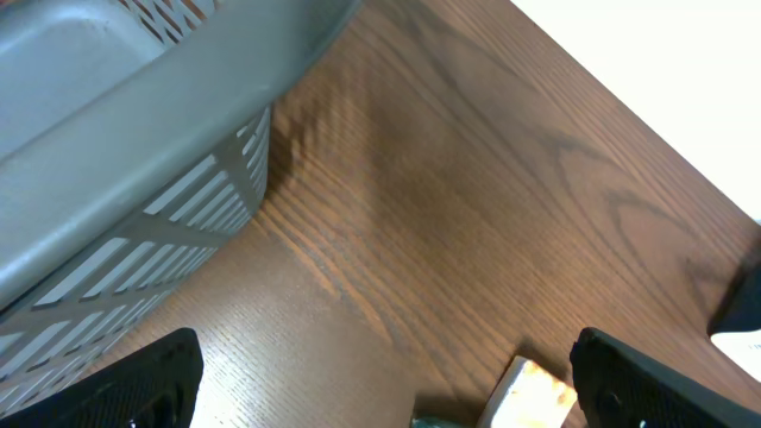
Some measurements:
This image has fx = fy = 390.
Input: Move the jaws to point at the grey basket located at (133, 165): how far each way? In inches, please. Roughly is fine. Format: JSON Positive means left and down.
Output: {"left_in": 2, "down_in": -2}
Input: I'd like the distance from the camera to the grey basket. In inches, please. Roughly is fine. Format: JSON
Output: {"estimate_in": 3}
